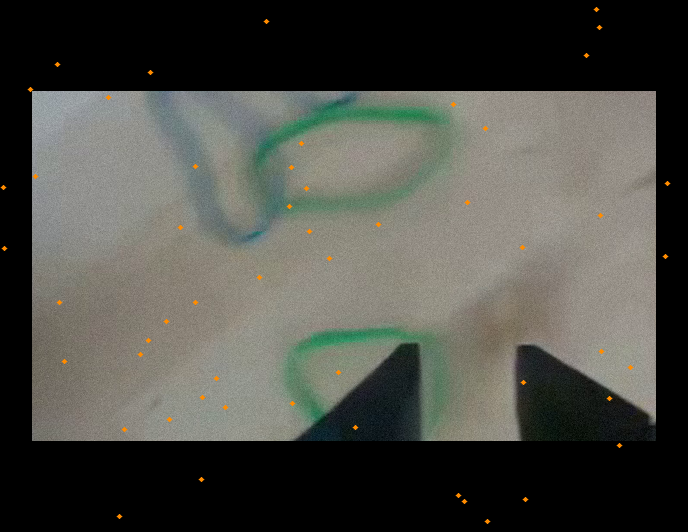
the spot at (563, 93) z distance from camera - 19.5 cm.
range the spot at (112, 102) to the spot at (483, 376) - 17.1 cm.
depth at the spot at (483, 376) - 21.4 cm.
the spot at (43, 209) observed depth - 21.9 cm.
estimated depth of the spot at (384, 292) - 21.3 cm.
